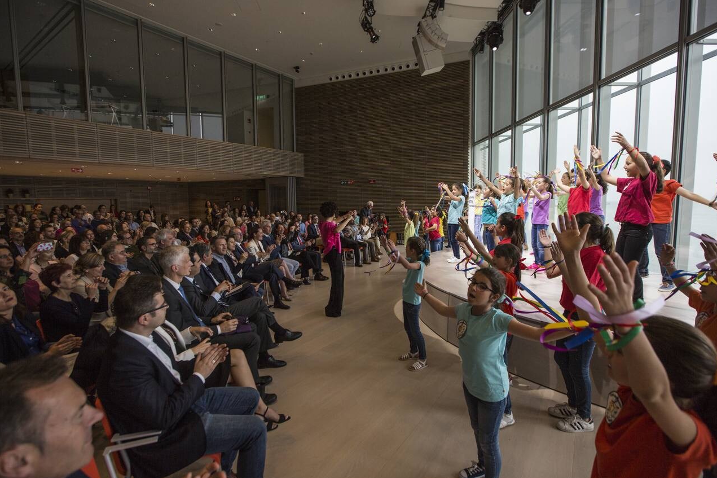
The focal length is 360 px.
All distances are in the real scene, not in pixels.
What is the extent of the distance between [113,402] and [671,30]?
6272mm

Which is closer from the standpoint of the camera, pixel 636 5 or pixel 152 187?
pixel 636 5

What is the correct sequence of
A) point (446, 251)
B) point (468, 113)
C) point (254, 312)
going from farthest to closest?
point (468, 113), point (446, 251), point (254, 312)

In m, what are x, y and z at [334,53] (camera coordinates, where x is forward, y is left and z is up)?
(13.16, 0.87, 6.86)

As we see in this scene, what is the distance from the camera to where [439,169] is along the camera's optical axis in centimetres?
1383

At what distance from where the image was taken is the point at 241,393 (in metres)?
2.28

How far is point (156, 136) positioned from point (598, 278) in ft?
39.1

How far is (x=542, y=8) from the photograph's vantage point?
287 inches

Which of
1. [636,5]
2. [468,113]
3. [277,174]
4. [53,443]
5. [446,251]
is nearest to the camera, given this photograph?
[53,443]

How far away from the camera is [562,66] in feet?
21.5

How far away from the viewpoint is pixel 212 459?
225 centimetres

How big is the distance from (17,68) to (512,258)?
1106 centimetres

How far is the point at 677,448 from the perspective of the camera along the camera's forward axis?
93cm

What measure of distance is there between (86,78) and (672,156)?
12.3 meters

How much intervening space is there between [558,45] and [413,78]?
26.3ft

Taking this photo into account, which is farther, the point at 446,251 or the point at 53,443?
the point at 446,251

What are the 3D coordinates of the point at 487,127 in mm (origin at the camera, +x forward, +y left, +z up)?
(11310, -4108, 3554)

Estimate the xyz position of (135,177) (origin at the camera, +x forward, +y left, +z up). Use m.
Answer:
(15.46, 9.59, 2.66)

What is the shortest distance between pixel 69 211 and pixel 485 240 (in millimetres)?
13402

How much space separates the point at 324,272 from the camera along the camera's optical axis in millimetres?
8832

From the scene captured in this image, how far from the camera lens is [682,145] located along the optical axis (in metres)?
4.12

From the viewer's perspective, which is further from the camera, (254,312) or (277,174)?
(277,174)

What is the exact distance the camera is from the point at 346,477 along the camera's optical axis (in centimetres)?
224
